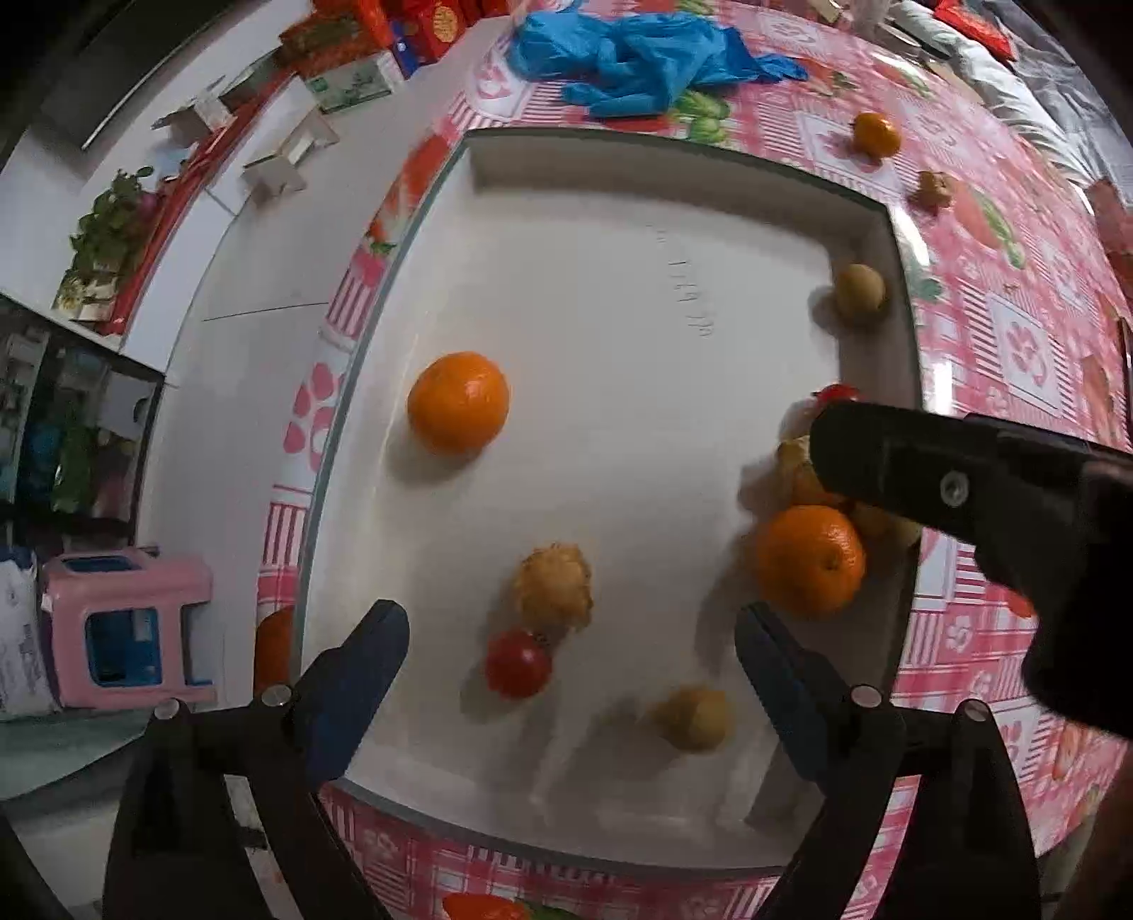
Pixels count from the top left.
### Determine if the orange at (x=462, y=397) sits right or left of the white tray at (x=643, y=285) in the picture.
left

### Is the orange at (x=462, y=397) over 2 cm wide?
yep

